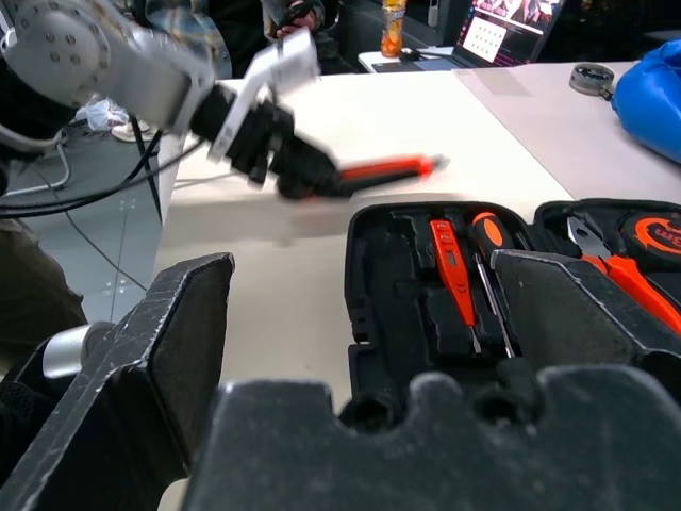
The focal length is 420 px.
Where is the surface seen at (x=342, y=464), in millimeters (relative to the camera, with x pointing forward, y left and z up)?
(41, -1, -21)

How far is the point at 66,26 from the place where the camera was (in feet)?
0.790

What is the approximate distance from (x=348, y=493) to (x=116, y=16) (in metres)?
0.316

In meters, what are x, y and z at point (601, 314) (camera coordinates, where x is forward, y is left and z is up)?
(0.064, -0.041, -0.009)

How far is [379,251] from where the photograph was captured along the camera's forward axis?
1.047ft

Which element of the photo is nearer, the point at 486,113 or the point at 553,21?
the point at 486,113

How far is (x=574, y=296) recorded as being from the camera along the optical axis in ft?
0.232

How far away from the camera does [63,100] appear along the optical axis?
266 mm

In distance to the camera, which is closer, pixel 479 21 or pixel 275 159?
pixel 275 159

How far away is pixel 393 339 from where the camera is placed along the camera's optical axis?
260 mm

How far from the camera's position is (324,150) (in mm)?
331

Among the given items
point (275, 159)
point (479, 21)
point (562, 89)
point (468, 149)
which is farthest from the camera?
point (479, 21)

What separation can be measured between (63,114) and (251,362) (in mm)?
204

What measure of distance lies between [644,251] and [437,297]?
0.531 feet

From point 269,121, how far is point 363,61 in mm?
903

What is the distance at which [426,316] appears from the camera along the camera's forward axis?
10.78 inches

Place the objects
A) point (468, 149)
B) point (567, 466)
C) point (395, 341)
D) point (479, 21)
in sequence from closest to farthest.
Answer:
point (567, 466) < point (395, 341) < point (468, 149) < point (479, 21)

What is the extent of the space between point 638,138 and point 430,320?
374 millimetres

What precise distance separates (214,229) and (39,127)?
13.8 centimetres

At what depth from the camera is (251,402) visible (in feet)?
0.160

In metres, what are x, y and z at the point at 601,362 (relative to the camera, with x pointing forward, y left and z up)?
(0.065, -0.041, -0.017)

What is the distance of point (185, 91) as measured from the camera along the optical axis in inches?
11.36

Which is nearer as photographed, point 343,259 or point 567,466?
point 567,466
